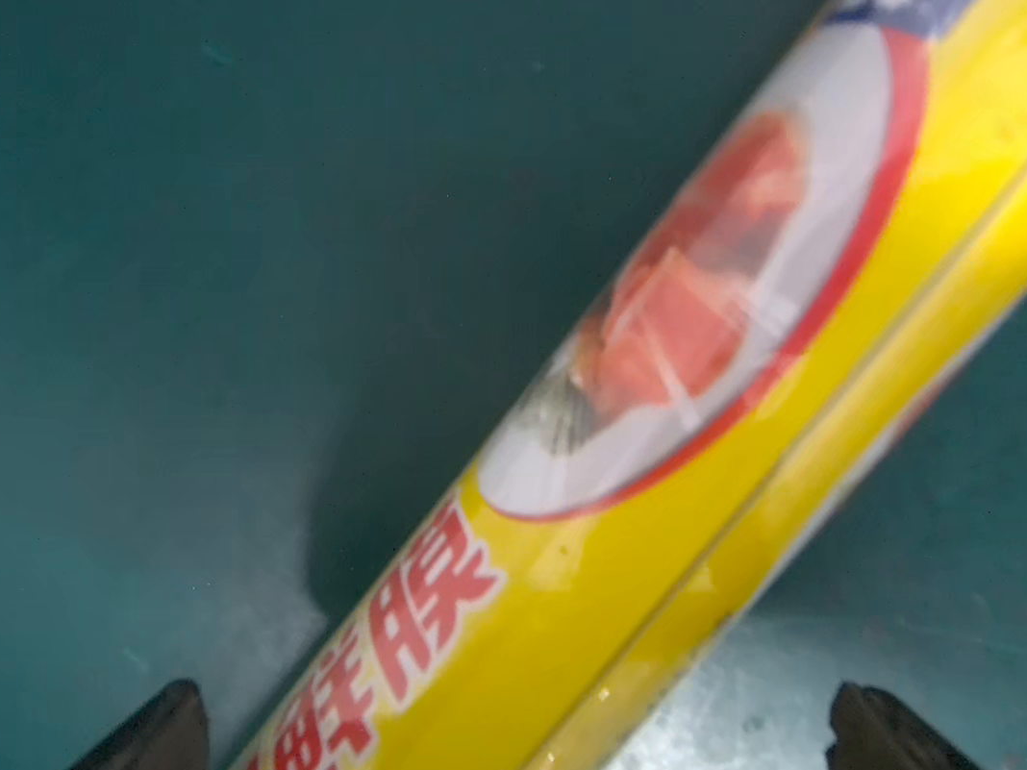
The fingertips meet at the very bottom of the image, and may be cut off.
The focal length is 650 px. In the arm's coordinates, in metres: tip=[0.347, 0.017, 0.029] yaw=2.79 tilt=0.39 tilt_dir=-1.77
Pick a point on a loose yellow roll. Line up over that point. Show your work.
Loose yellow roll: at (665, 360)
Where the gripper would land: (529, 723)
Offset right in the image ≈ 0.017 m
Offset up in the image ≈ 0.052 m
Image right, in the arm's axes = (cos(yaw), sin(yaw)) = (cos(2.79), sin(2.79)) = (-0.939, 0.344)
Image up, in the arm's axes = (-sin(yaw), cos(yaw)) = (-0.344, -0.939)
Move = offset right × image right + offset up × image up = 0.017 × (-0.939, 0.344) + 0.052 × (-0.344, -0.939) = (-0.034, -0.043) m
Goal = tip + move = (0.347, 0.017) + (-0.034, -0.043) = (0.313, -0.026) m
Length of the move = √((-0.034)² + (-0.043)²) = 0.055 m
Lined up to begin with (within 0.02 m)? 0.055 ≥ 0.02, so no
